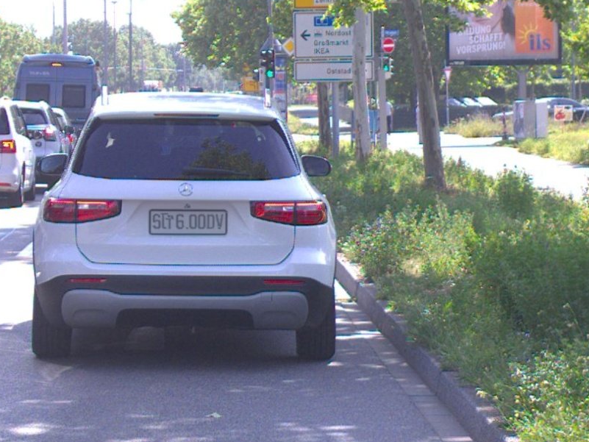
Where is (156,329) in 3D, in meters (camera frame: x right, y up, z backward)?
(-0.79, -0.62, -14.33)

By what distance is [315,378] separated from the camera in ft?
47.7

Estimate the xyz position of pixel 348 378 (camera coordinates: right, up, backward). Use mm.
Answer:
(315, -901, -14576)

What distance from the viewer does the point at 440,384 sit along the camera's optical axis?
1425 cm

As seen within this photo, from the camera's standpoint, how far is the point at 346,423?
488 inches

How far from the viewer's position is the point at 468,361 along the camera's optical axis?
1386cm

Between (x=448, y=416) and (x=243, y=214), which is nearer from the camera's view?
(x=448, y=416)

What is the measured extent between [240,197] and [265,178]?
21 cm

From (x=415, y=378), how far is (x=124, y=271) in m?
1.80

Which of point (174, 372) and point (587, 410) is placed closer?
point (587, 410)

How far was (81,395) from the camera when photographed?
531 inches

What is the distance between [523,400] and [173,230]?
3430 mm

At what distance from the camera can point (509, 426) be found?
1134 centimetres

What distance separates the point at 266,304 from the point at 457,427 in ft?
7.38

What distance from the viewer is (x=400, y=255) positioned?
2067cm

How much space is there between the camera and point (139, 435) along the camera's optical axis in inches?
467

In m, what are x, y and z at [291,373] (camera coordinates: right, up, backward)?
(-0.02, -0.89, -14.75)

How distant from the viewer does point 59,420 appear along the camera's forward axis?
12.4m

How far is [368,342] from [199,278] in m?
2.54

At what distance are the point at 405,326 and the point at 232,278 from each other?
3025 millimetres

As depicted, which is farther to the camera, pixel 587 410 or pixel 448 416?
pixel 448 416

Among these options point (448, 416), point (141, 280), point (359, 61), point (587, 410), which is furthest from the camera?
point (359, 61)

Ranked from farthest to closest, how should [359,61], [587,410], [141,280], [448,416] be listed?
1. [359,61]
2. [141,280]
3. [448,416]
4. [587,410]
